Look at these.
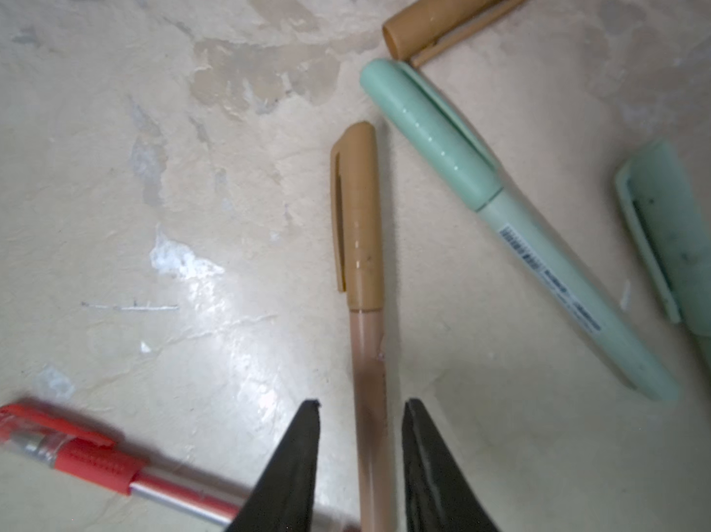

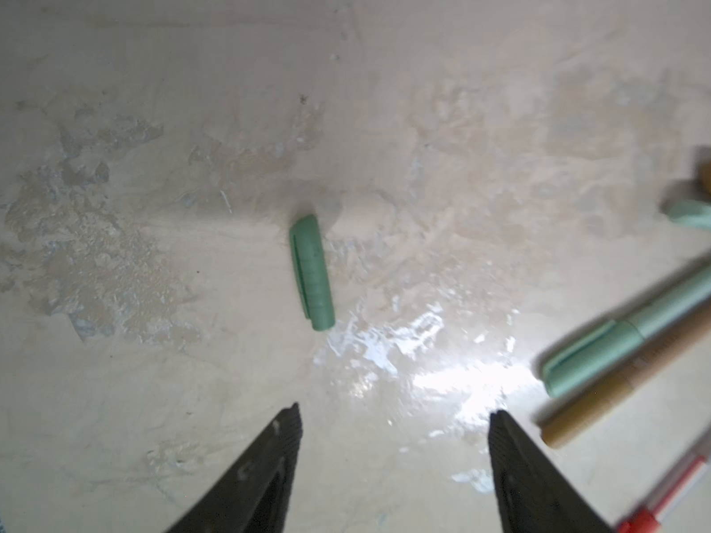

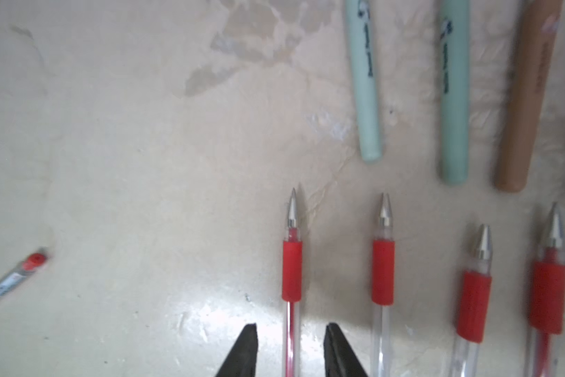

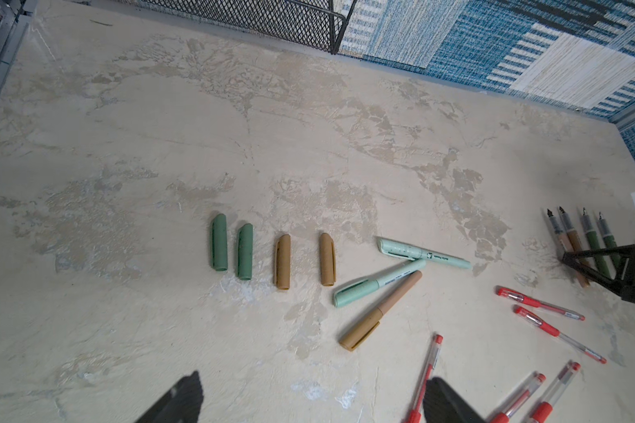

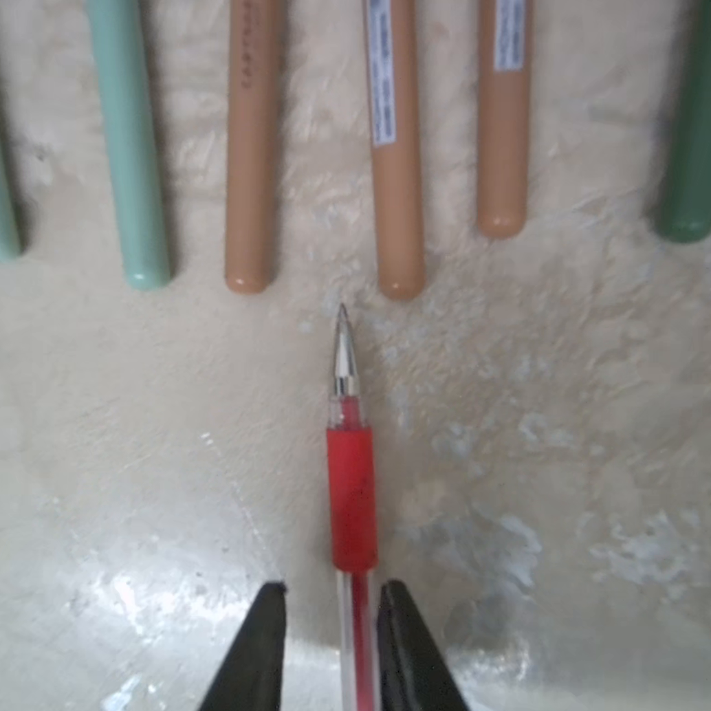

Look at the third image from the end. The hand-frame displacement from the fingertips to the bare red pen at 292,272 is 2 mm right, 3 mm up and 34 mm forward.
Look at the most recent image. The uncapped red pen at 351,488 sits 24 mm from the gripper's fingertips.
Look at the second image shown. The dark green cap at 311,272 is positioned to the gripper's left.
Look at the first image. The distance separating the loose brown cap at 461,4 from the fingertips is 127 mm.
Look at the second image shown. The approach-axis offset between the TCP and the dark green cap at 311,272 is 75 mm.
